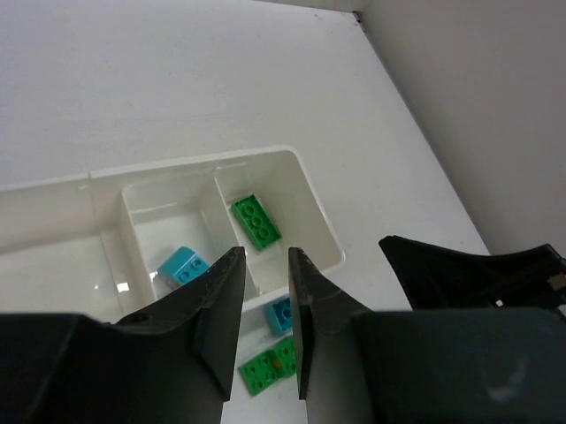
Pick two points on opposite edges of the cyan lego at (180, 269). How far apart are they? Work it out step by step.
True span ~ 3.2 cm
Endpoints: (171, 279), (196, 255)
Span in pixels = sqrt((196 - 171)**2 + (279 - 255)**2) = 35 px
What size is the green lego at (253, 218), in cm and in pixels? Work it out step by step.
True span ~ 6.3 cm
Endpoints: (241, 200), (270, 244)
Span in pixels = sqrt((270 - 241)**2 + (244 - 200)**2) = 53 px
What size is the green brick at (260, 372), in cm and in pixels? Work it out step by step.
True span ~ 3.3 cm
Endpoints: (244, 381), (274, 366)
Span in pixels = sqrt((274 - 244)**2 + (381 - 366)**2) = 34 px
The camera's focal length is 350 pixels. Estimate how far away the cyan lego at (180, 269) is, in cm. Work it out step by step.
Depth = focal length * true span / span in pixels = 350 * 3.2 / 35 = 32.0 cm
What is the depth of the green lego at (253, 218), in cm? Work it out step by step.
Depth = focal length * true span / span in pixels = 350 * 6.3 / 53 = 41.6 cm
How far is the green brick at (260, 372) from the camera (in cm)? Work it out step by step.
Depth = focal length * true span / span in pixels = 350 * 3.3 / 34 = 34.0 cm
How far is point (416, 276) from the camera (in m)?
0.28
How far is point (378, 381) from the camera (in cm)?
3.1
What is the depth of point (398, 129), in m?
0.64
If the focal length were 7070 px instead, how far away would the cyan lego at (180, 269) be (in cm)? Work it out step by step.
Depth = focal length * true span / span in pixels = 7070 * 3.2 / 35 = 646.4 cm
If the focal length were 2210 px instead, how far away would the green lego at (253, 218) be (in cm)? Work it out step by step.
Depth = focal length * true span / span in pixels = 2210 * 6.3 / 53 = 262.7 cm
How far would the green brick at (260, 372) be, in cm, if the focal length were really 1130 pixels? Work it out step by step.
Depth = focal length * true span / span in pixels = 1130 * 3.3 / 34 = 109.7 cm
